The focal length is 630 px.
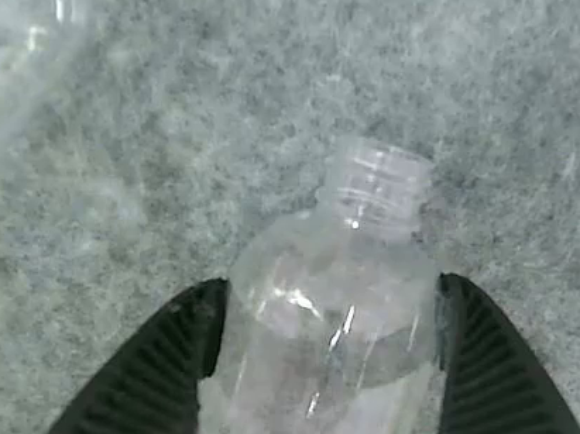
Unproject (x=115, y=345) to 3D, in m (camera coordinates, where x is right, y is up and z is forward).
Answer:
(-0.036, -0.027, 0.137)

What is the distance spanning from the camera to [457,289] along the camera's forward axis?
124mm

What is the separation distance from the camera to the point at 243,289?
12.6 cm

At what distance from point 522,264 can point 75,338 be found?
9.5cm

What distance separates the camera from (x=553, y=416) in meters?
0.092

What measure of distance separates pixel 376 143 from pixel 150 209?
0.046m

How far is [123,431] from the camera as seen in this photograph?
0.305 feet

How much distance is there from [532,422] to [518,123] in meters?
0.061

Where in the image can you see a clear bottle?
(342, 331)

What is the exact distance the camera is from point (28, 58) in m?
0.118

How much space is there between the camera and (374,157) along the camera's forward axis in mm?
125

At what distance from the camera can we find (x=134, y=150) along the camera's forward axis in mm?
124

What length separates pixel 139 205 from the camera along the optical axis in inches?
5.02

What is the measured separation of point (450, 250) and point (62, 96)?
8.1cm

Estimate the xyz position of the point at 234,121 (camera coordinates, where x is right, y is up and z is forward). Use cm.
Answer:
(-1.0, 1.8, 12.3)
